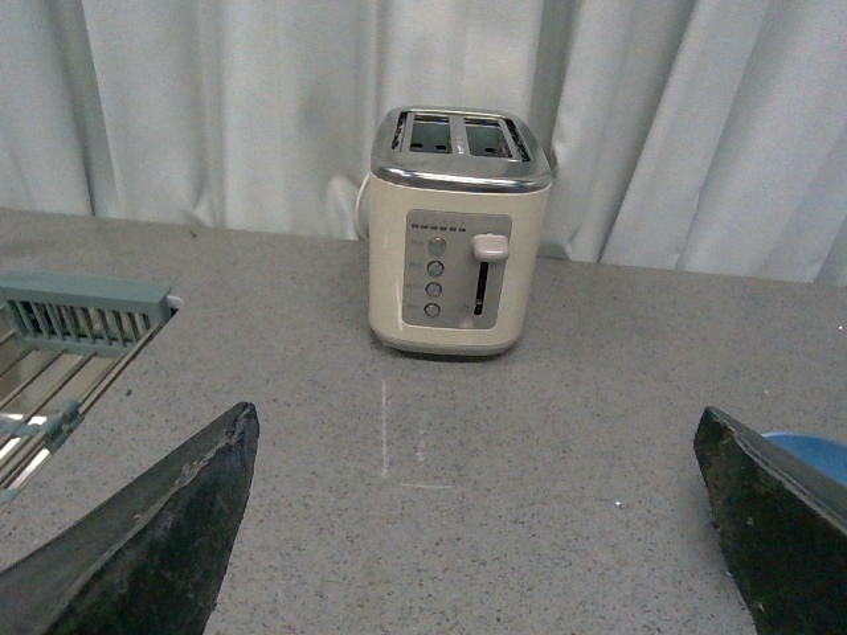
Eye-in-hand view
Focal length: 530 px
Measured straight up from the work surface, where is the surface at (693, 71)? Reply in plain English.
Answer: It's 24.8cm up.
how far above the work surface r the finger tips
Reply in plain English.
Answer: The tips are 23.8cm up.
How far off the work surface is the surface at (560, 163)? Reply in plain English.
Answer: Its height is 14.1cm.
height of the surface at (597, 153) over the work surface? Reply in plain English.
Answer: It's 15.3cm up.
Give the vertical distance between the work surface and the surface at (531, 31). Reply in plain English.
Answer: It's 27.4cm up.
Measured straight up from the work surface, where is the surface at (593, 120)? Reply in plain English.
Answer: Its height is 19.1cm.
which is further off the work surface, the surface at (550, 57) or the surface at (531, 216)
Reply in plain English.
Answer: The surface at (550, 57) is higher.
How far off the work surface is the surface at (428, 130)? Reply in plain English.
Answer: It's 18.3cm up.
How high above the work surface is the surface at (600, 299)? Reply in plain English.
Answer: It's 0.0cm up.
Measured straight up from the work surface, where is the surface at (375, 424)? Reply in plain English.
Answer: Its height is 0.0cm.
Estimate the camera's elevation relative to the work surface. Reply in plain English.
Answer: The camera is at 30.8cm.
